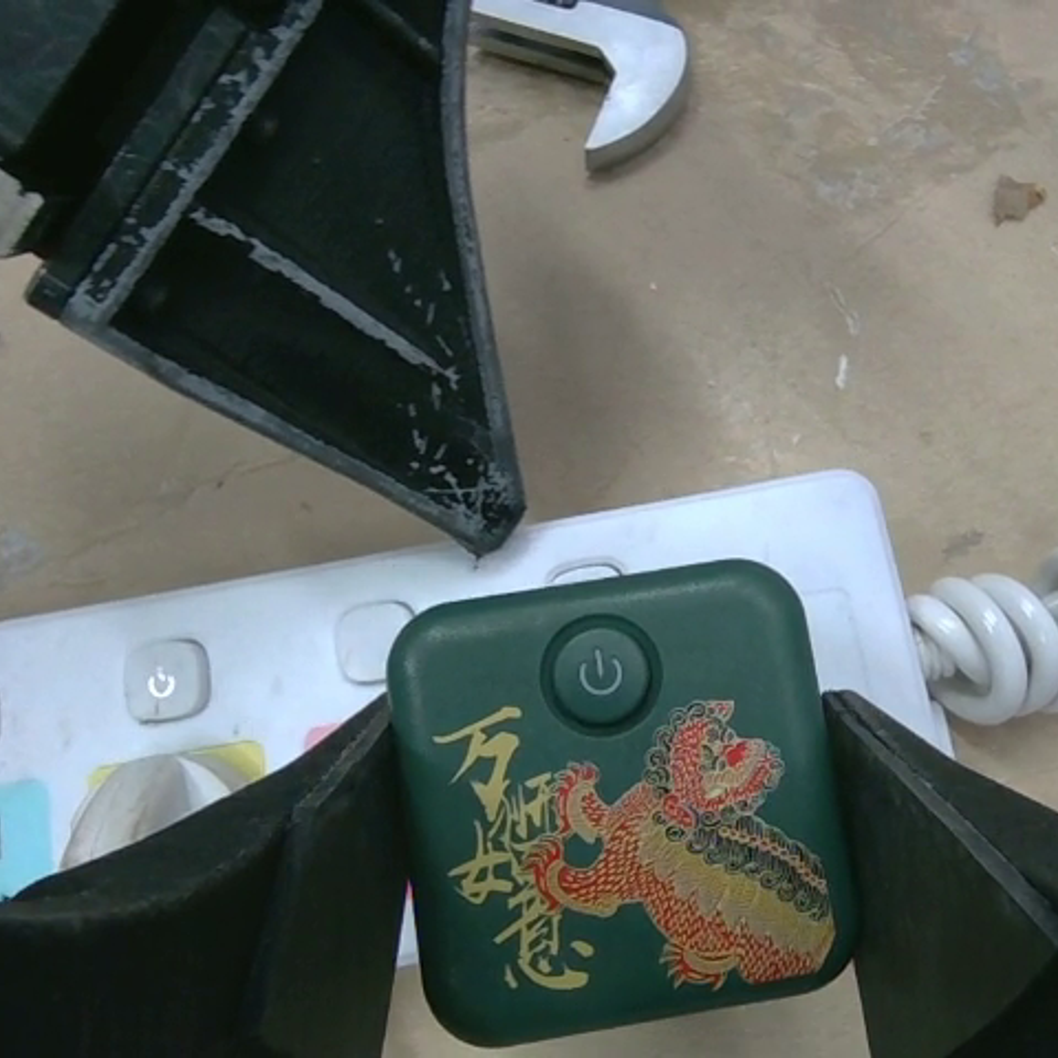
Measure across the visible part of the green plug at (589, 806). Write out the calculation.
Real size ≈ 5.3 cm
Edges: (409, 835), (831, 769)
Size in pixels = √((831 - 409)² + (835 - 769)²) = 427 px
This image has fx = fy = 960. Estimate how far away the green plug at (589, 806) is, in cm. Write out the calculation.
Depth = focal length × real size / size in pixels = 960 × 5.3 / 427 = 11.9 cm
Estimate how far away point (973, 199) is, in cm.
25.9
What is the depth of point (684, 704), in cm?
12.1
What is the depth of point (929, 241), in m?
0.255
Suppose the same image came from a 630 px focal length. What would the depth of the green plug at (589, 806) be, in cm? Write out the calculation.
Depth = focal length × real size / size in pixels = 630 × 5.3 / 427 = 7.8 cm
